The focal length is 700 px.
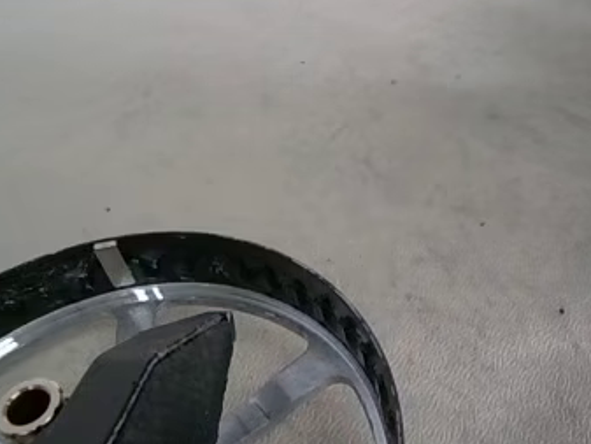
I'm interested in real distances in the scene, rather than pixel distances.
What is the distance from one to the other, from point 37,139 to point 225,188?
0.152ft

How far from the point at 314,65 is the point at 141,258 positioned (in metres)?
0.09

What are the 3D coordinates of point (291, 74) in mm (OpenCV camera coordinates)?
(-1, -39, 186)

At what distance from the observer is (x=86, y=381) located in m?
0.07

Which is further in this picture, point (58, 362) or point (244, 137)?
point (244, 137)

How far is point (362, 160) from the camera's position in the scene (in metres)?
0.16

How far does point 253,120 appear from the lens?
16.9 centimetres

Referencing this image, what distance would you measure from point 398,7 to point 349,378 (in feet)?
0.48

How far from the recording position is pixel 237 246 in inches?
4.55

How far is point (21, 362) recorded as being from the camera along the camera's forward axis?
4.53 inches

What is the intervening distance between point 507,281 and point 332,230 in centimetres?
3.7

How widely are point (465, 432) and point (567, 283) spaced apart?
4.2 centimetres

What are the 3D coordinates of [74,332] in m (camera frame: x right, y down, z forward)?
(-0.037, 0.019, 0.119)

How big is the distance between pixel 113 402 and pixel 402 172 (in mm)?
102

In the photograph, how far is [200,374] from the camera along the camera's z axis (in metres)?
0.08

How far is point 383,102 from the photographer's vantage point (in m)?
0.17

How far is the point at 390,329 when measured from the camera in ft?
0.39

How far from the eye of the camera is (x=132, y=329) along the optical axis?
0.386ft

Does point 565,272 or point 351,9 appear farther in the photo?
point 351,9

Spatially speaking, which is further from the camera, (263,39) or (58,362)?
(263,39)

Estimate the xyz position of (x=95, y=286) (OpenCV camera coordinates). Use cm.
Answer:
(-3.3, 1.1, 11.8)
